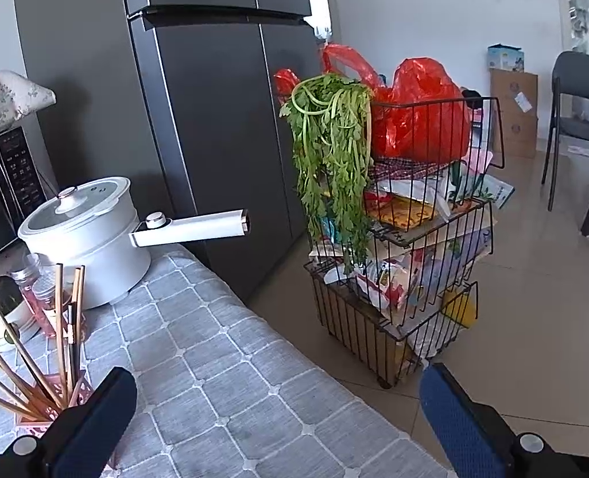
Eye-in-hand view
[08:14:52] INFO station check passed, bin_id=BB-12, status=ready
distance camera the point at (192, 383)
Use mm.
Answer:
409 millimetres
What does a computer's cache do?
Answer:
It keeps often-used data close at hand so it can be reached faster.
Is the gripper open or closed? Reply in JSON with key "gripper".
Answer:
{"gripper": "open"}
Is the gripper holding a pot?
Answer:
No, it isn't.
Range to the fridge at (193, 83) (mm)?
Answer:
691 millimetres
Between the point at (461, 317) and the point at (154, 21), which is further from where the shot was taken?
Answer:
The point at (461, 317)
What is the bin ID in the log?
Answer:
BB-12
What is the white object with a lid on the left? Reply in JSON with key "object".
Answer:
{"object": "cooking pot"}
